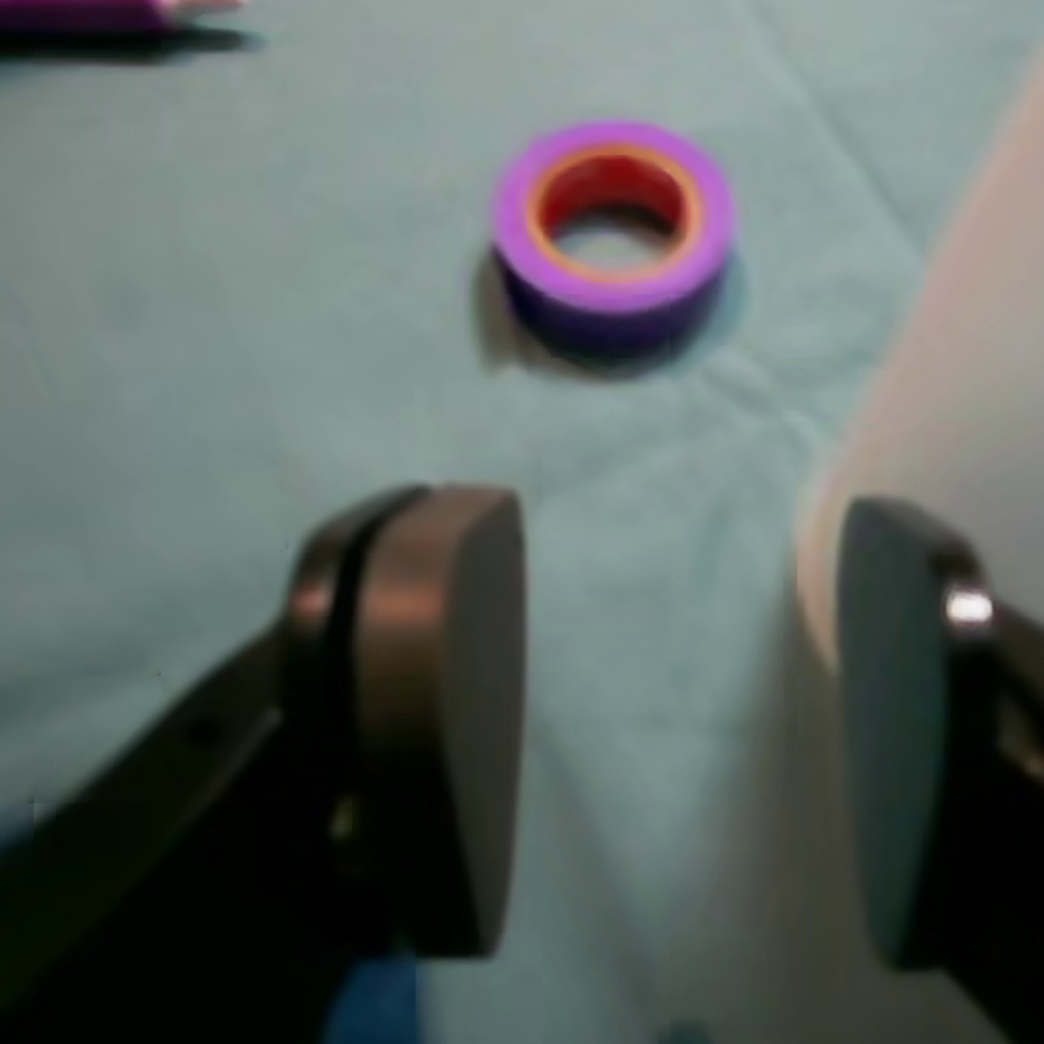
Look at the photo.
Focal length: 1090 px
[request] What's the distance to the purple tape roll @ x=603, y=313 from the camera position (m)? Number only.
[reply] 0.21
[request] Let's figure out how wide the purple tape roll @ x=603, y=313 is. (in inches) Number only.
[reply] 2
